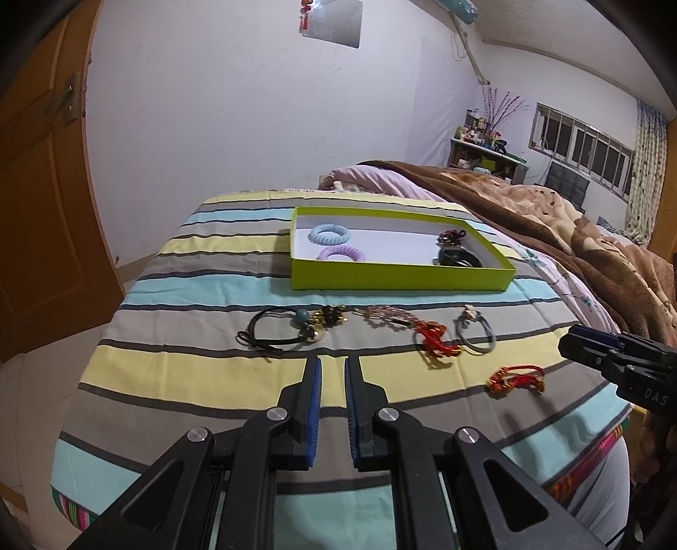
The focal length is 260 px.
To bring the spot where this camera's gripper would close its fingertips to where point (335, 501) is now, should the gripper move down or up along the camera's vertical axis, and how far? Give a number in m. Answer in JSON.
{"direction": "down", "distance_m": 0.080}

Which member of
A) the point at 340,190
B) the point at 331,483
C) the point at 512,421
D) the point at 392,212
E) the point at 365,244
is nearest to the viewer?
the point at 331,483

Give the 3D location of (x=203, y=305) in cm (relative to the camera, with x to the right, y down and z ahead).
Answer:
(-12.7, 0.9, 22.6)

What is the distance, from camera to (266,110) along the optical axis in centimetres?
104.1

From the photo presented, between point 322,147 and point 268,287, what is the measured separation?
140.1 cm

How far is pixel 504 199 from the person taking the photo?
89.8 centimetres

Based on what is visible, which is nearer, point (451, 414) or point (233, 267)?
point (451, 414)

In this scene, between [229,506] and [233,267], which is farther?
[233,267]

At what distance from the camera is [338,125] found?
4.350ft

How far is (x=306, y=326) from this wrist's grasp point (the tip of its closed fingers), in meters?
0.089

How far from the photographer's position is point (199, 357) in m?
0.180

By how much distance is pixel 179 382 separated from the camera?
15.9 cm

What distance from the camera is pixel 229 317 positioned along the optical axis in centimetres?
21.9

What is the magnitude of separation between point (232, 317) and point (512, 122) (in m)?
2.983

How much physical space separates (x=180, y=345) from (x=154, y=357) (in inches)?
1.02

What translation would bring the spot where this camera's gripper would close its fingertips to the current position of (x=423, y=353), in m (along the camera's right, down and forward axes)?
(0.074, 0.013, 0.077)

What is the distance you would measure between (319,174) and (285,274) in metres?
1.380

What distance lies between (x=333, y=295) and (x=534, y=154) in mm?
2819

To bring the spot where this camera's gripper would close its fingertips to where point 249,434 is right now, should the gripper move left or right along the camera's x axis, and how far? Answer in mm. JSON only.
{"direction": "left", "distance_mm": 25}

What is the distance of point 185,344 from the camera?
0.188 m

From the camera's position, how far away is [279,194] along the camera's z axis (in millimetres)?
488

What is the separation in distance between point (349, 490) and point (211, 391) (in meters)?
0.112

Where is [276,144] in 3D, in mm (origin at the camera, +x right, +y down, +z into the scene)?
(-313, -807, 1190)

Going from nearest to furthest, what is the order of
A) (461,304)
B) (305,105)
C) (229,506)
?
(229,506) → (461,304) → (305,105)

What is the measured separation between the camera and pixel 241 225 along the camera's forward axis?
0.368m

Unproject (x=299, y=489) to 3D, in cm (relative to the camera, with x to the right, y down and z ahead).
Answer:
(-2.0, 10.9, 11.5)
